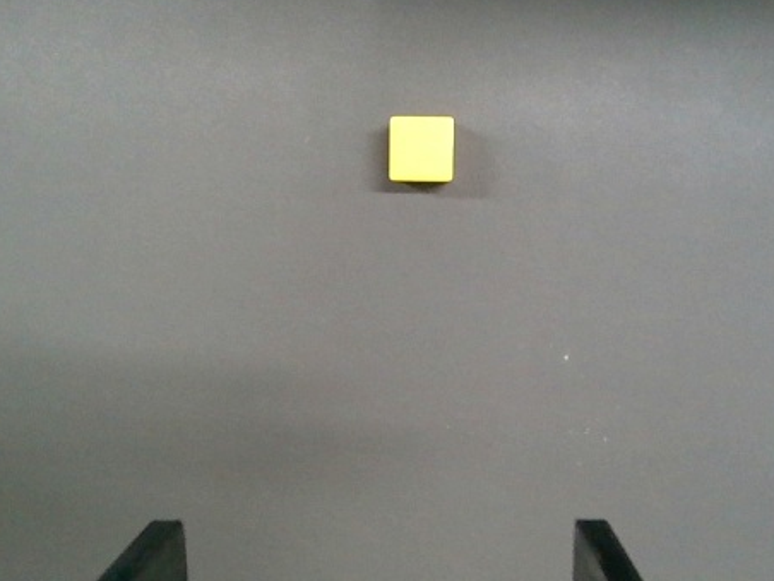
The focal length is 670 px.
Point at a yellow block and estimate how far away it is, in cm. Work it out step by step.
Position in the image: (423, 139)
Edges: (421, 117), (421, 182)
Span in pixels = 182 - 117 = 65 px
Physical span ≈ 5.0 cm
Depth = focal length · physical span / span in pixels = 670 · 5.0 / 65 = 51.5 cm
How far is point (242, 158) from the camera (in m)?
0.577
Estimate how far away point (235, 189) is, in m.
0.583
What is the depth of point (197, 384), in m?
0.617
